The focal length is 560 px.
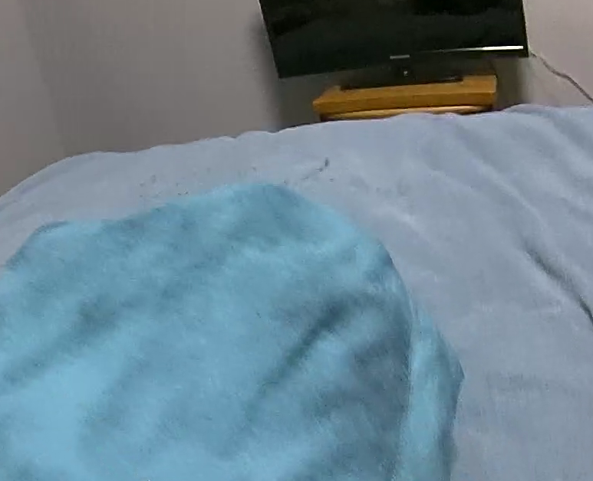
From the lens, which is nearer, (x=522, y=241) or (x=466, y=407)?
(x=466, y=407)

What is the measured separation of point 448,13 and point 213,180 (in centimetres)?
117.3

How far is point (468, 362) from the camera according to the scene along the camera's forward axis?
15.41 inches

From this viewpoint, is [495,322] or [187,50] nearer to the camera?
[495,322]

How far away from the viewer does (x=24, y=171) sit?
7.135 feet

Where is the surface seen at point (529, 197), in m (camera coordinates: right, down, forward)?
(0.261, -0.057, 0.611)

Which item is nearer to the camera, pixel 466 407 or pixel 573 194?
pixel 466 407

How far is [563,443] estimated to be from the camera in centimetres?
31.1

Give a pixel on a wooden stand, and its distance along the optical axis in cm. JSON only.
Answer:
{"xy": [406, 96], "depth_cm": 164.2}

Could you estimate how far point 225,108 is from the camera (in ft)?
7.152

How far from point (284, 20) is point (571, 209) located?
1.451m

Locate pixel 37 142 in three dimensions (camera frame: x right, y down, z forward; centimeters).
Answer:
(-107.1, -45.4, 223.4)

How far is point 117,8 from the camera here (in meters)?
2.103

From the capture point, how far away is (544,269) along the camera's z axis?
48.3 centimetres

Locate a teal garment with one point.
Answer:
(178, 364)

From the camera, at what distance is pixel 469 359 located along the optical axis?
39.5 cm

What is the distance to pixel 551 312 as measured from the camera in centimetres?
41.9

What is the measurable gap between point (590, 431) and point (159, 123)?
2.196m

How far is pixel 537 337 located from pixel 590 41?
1.667 meters
